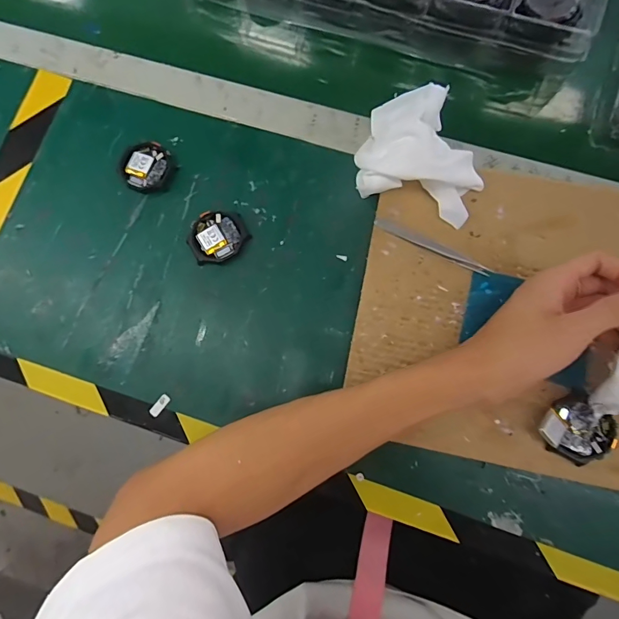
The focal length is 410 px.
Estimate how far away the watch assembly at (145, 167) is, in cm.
39.1
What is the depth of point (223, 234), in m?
0.372
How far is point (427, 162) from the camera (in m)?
0.325
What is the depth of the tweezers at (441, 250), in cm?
35.6
